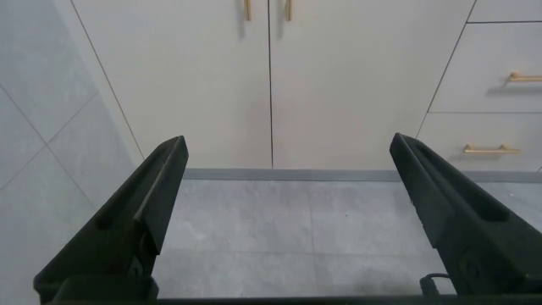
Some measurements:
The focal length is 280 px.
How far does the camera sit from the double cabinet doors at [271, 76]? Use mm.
Around 680 mm
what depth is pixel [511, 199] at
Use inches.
Around 36.5 in
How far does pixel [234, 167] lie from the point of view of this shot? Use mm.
Around 919 mm
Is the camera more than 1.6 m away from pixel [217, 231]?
No
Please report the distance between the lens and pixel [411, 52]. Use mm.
Around 620 mm
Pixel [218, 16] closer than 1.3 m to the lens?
Yes
